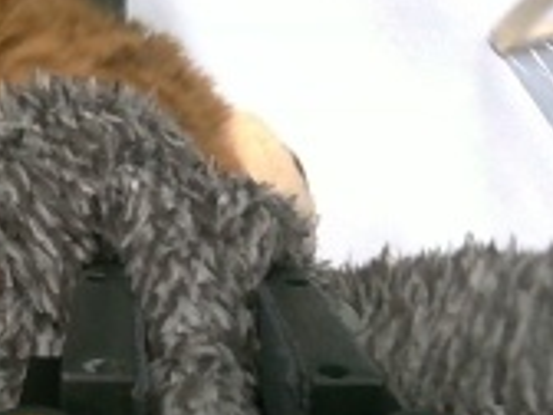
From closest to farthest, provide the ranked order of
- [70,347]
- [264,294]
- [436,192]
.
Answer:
[70,347] < [264,294] < [436,192]

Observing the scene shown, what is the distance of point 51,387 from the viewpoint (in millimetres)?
77

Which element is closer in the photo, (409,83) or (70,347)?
(70,347)

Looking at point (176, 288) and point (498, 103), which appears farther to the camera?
point (498, 103)

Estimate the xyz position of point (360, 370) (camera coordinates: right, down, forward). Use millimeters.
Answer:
(8, 17, 76)

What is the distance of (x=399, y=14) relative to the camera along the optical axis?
0.333 metres

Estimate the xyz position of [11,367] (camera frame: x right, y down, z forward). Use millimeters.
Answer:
(-35, 21, 88)

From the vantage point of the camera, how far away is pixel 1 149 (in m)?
0.106

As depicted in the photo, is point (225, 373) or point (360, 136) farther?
point (360, 136)

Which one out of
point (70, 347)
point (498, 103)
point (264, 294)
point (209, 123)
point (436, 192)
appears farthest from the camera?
point (498, 103)

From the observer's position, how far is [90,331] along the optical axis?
7.9 centimetres

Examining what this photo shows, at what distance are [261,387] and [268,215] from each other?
2.9 centimetres

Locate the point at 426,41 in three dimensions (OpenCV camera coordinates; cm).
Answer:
(5.9, -6.8, 32.4)

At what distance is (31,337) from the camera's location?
93 millimetres

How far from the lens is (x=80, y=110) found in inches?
4.61

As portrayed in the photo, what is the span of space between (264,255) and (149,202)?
0.062 feet

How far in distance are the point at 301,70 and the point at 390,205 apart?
0.238 ft

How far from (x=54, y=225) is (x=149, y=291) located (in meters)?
0.018

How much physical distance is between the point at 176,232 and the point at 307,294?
0.067 feet

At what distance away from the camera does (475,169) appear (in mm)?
285

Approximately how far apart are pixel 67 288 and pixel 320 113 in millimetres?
205

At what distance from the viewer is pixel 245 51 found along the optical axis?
31.0 centimetres

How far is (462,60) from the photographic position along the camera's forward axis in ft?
1.046
